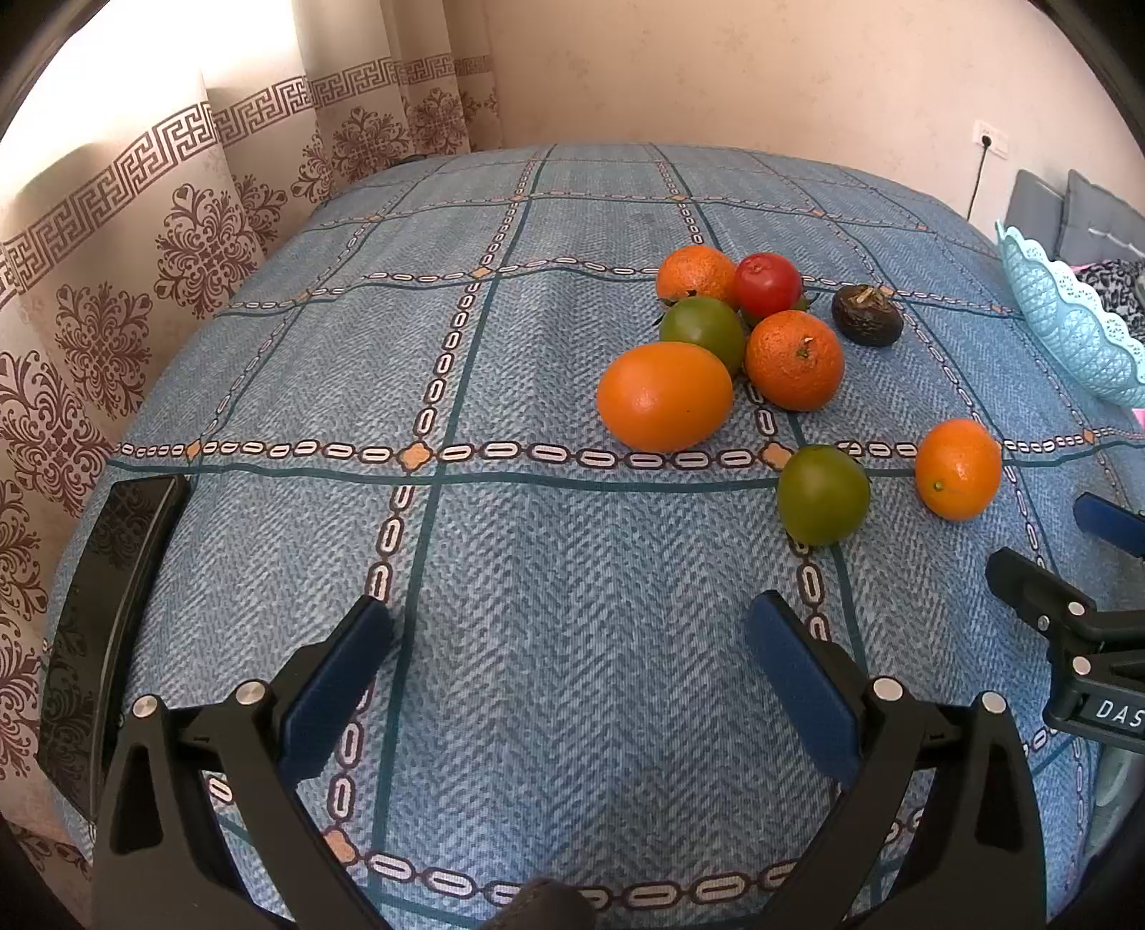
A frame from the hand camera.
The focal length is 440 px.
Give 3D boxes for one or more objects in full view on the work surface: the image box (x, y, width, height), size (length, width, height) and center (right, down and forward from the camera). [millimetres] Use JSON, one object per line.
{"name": "green round fruit", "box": [777, 445, 93, 102], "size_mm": [28, 22, 24], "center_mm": [72, 12, 115]}
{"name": "orange fruit", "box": [596, 341, 137, 113], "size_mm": [43, 25, 28], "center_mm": [29, -18, 137]}

